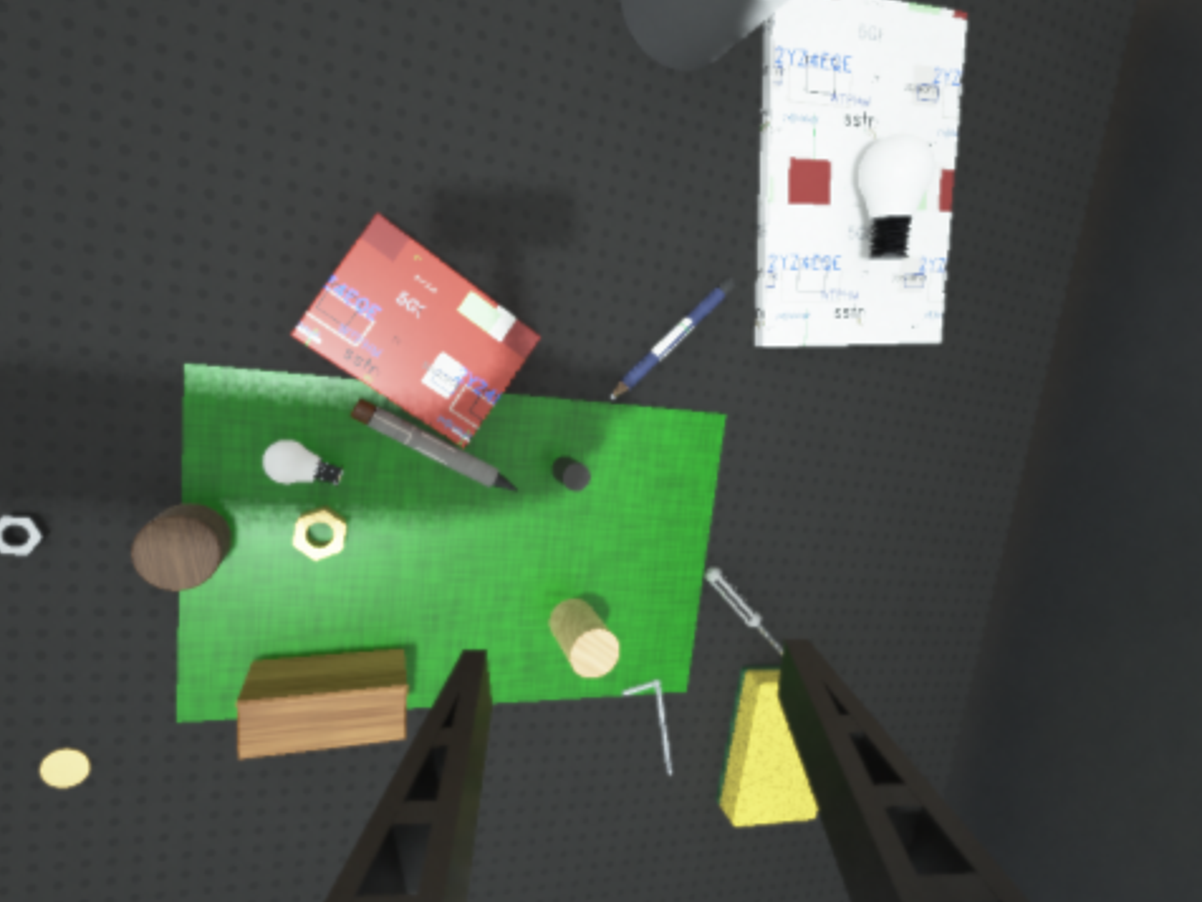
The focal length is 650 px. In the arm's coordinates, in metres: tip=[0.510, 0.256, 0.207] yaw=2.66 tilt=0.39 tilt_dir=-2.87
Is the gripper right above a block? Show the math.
Block: at (321, 703)
Where the gripper would land: (455, 442)
Error right in the image ≈ -0.085 m
Error up in the image ≈ -0.131 m
Image right, in the arm's axes = (cos(yaw), sin(yaw)) = (cos(2.66), sin(2.66)) = (-0.886, 0.463)
Image up, in the arm's axes = (-sin(yaw), cos(yaw)) = (-0.463, -0.886)
Move = error right * image right + error up * image up = -0.085 * (-0.886, 0.463) + (-0.131) * (-0.463, -0.886) = (0.136, 0.077) m
Goal = tip + move = (0.510, 0.256) + (0.136, 0.077) = (0.646, 0.333) m
Distance to move = sqrt(0.136^2 + 0.077^2) = 0.156 m
Lined up (within 0.02 m)? 0.156 >= 0.02, so no
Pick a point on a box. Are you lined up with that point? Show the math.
Box: at (417, 332)
Where the gripper would land: (455, 442)
Error right in the image ≈ -0.019 m
Error up in the image ≈ 0.067 m
Image right, in the arm's axes = (cos(yaw), sin(yaw)) = (cos(2.66), sin(2.66)) = (-0.886, 0.463)
Image up, in the arm's axes = (-sin(yaw), cos(yaw)) = (-0.463, -0.886)
Move = error right * image right + error up * image up = -0.019 * (-0.886, 0.463) + 0.067 * (-0.463, -0.886) = (-0.014, -0.068) m
Goal = tip + move = (0.510, 0.256) + (-0.014, -0.068) = (0.496, 0.188) m
Distance to move = sqrt((-0.014)^2 + (-0.068)^2) = 0.069 m
Lined up (within 0.02 m)? 0.069 >= 0.02, so no
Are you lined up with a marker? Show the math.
Marker: at (428, 445)
Where the gripper would land: (455, 442)
Error right in the image ≈ -0.017 m
Error up in the image ≈ 0.000 m
Image right, in the arm's axes = (cos(yaw), sin(yaw)) = (cos(2.66), sin(2.66)) = (-0.886, 0.463)
Image up, in the arm's axes = (-sin(yaw), cos(yaw)) = (-0.463, -0.886)
Move = error right * image right + error up * image up = -0.017 * (-0.886, 0.463) + 0.000 * (-0.463, -0.886) = (0.015, -0.008) m
Goal = tip + move = (0.510, 0.256) + (0.015, -0.008) = (0.525, 0.248) m
Distance to move = sqrt(0.015^2 + (-0.008)^2) = 0.017 m
Lined up (within 0.02 m)? 0.017 < 0.02, so yes
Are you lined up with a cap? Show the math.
Cap: at (571, 473)
Where the gripper would land: (455, 442)
Error right in the image ≈ 0.066 m
Error up in the image ≈ -0.021 m
Image right, in the arm's axes = (cos(yaw), sin(yaw)) = (cos(2.66), sin(2.66)) = (-0.886, 0.463)
Image up, in the arm's axes = (-sin(yaw), cos(yaw)) = (-0.463, -0.886)
Move = error right * image right + error up * image up = 0.066 * (-0.886, 0.463) + (-0.021) * (-0.463, -0.886) = (-0.049, 0.049) m
Goal = tip + move = (0.510, 0.256) + (-0.049, 0.049) = (0.461, 0.305) m
Distance to move = sqrt((-0.049)^2 + 0.049^2) = 0.069 m
Lined up (within 0.02 m)? 0.069 >= 0.02, so no
